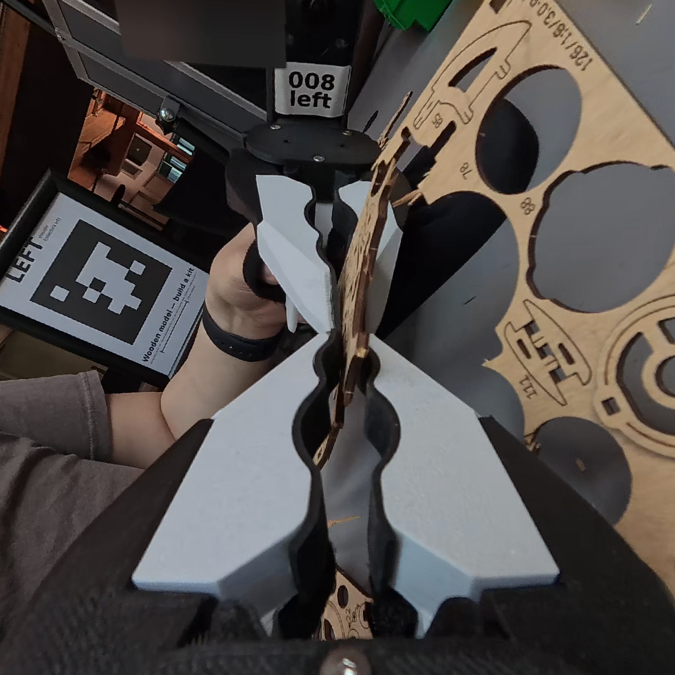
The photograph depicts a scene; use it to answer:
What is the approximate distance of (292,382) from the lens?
0.107 m

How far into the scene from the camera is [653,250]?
0.433 feet

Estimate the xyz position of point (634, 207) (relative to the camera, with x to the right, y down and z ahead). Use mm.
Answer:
(100, -42, 147)

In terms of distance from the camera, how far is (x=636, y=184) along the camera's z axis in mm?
151

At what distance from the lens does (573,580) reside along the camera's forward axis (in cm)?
6.0

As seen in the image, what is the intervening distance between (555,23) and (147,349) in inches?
29.32

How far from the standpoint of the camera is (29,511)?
1.000 ft

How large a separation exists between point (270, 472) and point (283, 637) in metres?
0.129

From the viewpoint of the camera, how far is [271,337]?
33.4 cm

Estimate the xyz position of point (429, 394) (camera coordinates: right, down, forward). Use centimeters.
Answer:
(2.2, 1.4, 10.1)

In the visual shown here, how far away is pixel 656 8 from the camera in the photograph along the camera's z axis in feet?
0.626

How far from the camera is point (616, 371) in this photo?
3.35 inches

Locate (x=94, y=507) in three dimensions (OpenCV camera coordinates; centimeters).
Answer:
(-18.2, 13.1, 32.4)

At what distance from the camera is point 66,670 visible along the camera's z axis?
0.052 m

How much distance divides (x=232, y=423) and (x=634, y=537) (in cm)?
8.2
